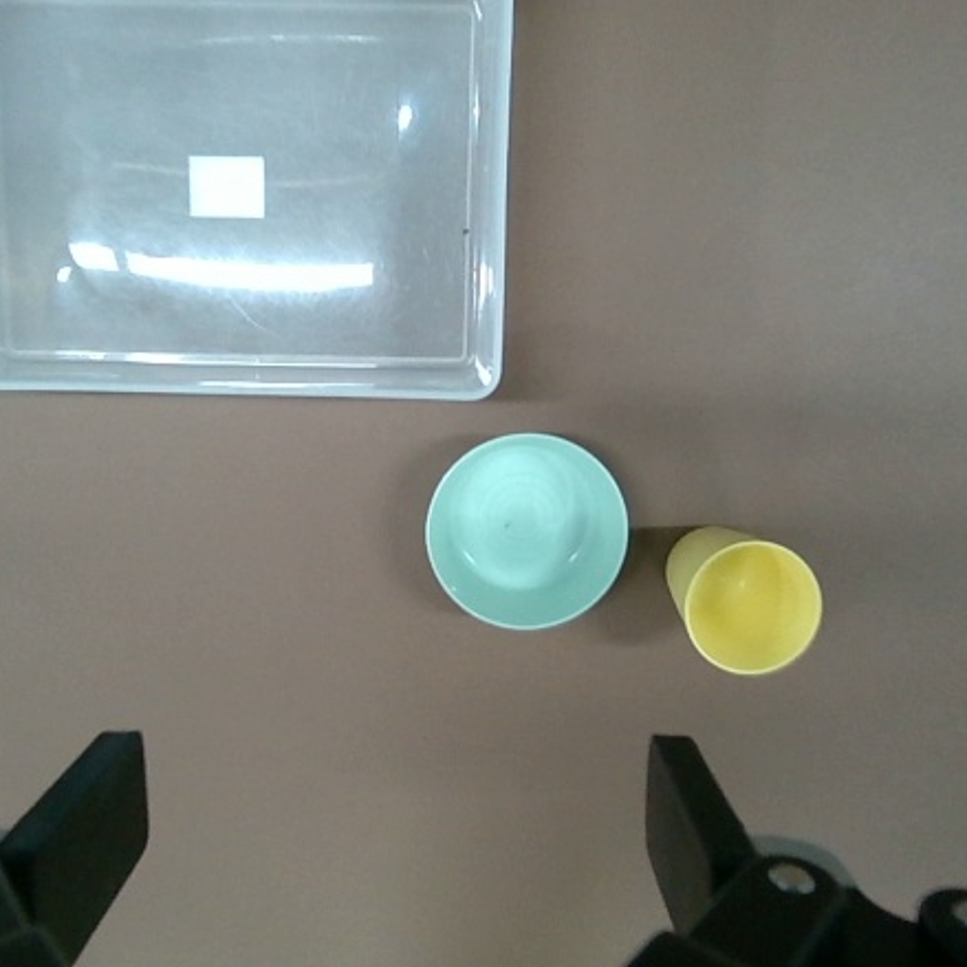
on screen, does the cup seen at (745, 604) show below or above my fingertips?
above
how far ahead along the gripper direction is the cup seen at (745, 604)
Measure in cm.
35 centimeters
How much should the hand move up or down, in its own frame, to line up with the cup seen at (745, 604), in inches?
down: 2 inches
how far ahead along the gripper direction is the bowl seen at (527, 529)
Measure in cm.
38 centimeters
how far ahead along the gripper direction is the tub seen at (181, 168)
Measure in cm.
37 centimeters
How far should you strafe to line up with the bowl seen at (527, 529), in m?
right: 0.06 meters
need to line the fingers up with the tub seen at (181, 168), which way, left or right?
left
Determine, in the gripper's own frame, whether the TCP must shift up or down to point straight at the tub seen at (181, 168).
up
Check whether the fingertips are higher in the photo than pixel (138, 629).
no
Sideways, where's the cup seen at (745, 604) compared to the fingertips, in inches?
right: 7 inches
